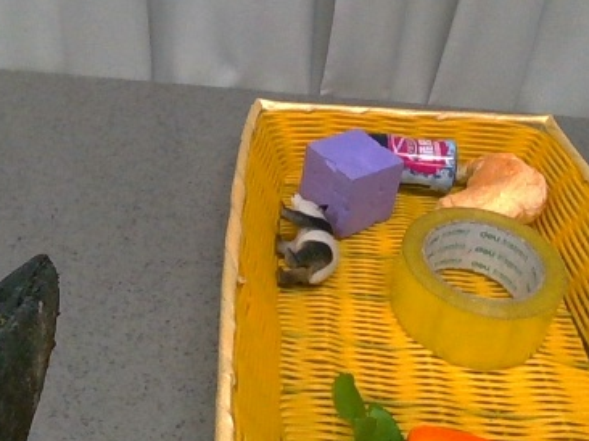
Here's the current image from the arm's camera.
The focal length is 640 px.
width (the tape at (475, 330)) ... 4.0 inches
